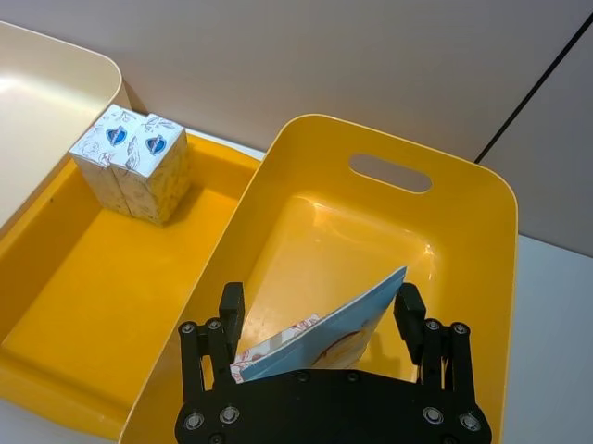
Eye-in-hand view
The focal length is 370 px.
Q: Need depth of the spot at [556, 285] from the camera. Reply in plain English.
A: Approximately 38.4 centimeters.
Q: For this image, determine the depth of the spot at [297, 244]. Reply in plain English.
A: Its depth is about 38.3 centimeters.
Q: Say how far the spot at [276, 187] is from the spot at [442, 167]. Reply in plain English.
A: They're about 15.0 centimeters apart.
Q: What's the distance from my viewpoint to the spot at [442, 167]? Reply in plain English.
A: Depth: 31.5 centimeters.
Q: Range to the spot at [129, 73]? Reply in plain English.
A: Estimated at 40.6 centimeters.
